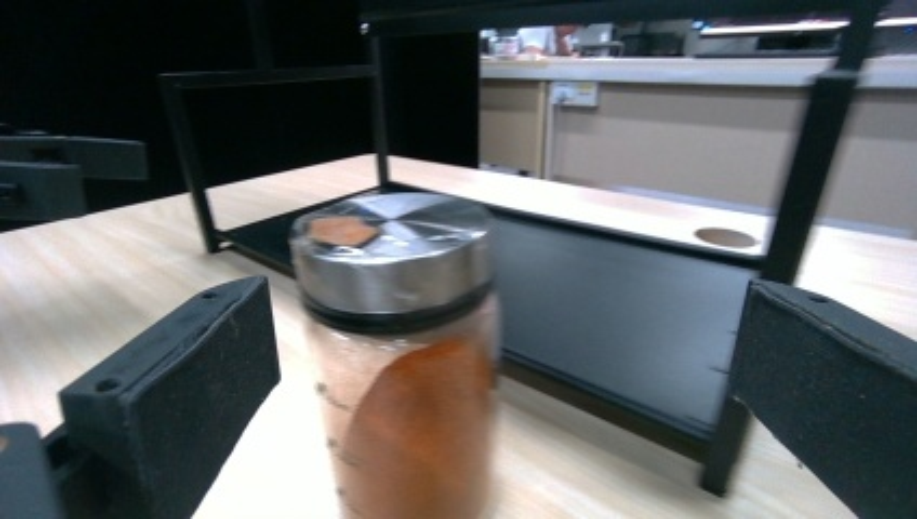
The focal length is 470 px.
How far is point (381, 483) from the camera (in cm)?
7.3
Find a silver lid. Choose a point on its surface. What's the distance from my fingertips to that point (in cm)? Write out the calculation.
Where the fingertips would meet: at (495, 287), depth ≈ 11.2 cm
Silver lid: at (390, 249), depth ≈ 6.0 cm
Forward = object depth - fingertip depth = 6.0 - 11.2 = -5.2 cm
Right of the fingertips ≈ -1.7 cm
Down from the fingertips ≈ -0.8 cm
Distance = sqrt(forward^2 + right^2 + down^2) = sqrt((-5.2)^2 + (-1.7)^2 + (-0.8)^2) = 5.5 cm
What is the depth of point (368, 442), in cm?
7.0
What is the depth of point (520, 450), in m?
0.10
